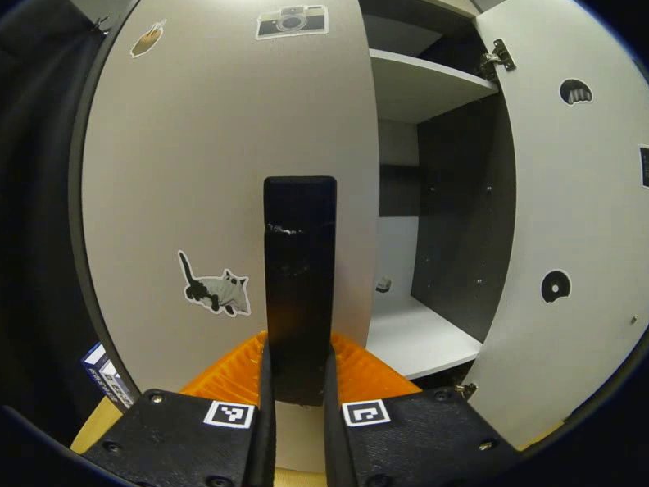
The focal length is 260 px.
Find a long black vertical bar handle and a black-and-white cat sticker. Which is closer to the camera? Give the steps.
Long black vertical bar handle: pixel (298, 195), depth ≈ 10.2 cm
Black-and-white cat sticker: pixel (215, 291), depth ≈ 14.8 cm
Comparison: 10.2 < 14.8
Closer: long black vertical bar handle
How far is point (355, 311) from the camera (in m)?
0.142
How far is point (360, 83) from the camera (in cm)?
13.4
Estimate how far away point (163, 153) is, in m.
0.141
